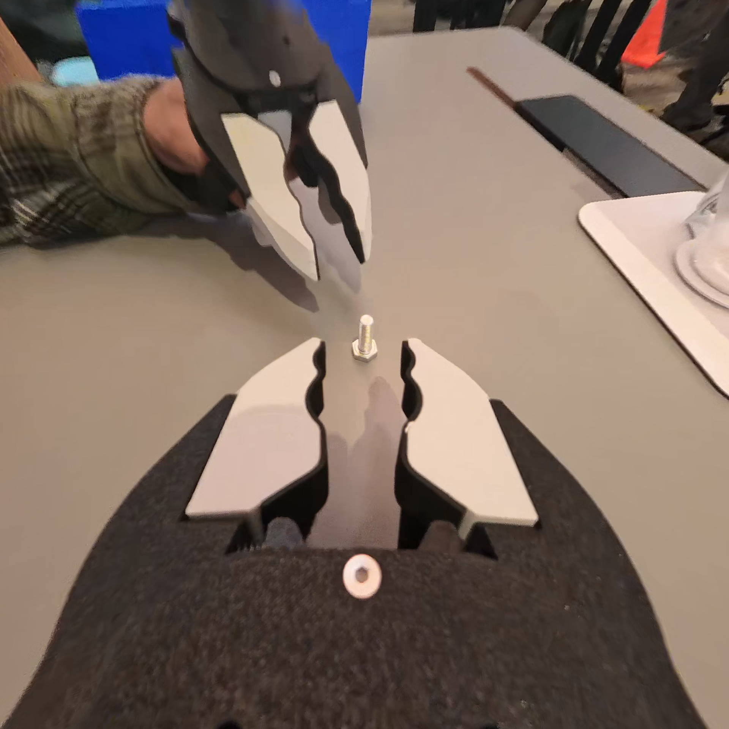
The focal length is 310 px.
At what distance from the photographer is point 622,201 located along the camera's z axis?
308mm

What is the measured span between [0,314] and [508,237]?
418 millimetres

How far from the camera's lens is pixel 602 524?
6.1 centimetres

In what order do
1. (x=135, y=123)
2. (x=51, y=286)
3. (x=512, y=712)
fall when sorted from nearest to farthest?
1. (x=512, y=712)
2. (x=135, y=123)
3. (x=51, y=286)

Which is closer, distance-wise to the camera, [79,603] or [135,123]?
[79,603]

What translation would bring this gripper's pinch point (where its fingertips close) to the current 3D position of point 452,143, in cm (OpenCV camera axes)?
(10.4, -25.4, 22.1)

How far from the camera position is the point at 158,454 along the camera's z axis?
18.2 cm

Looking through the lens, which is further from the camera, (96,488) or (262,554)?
(96,488)

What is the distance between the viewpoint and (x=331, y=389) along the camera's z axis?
0.21m

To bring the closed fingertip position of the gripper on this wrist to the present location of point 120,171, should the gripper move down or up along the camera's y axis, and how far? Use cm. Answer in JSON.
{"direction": "up", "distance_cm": 13.1}

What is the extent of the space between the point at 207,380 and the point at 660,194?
0.47 meters

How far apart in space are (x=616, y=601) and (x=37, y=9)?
274.1cm

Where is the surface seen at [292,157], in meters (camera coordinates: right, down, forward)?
(-0.049, -0.141, 0.208)

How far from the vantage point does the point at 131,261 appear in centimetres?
25.8

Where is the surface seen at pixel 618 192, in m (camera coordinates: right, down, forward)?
(0.273, -0.185, 0.328)

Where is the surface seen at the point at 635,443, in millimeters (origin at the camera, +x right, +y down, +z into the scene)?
(171, 50, 193)

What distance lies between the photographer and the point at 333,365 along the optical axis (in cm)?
21.5

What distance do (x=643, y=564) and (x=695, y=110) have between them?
9.085 ft

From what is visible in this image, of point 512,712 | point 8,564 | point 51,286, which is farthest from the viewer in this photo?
point 51,286

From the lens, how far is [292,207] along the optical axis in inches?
6.91

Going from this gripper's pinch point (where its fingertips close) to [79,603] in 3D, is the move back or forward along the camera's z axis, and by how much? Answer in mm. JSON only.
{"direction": "back", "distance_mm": 95}

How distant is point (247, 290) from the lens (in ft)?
0.81

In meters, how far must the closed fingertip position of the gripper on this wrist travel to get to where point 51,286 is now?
0.27

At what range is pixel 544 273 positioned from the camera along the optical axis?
0.26 m

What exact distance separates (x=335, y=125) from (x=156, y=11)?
263mm

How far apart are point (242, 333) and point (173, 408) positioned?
0.222 feet

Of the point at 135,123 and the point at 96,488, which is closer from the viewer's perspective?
the point at 96,488
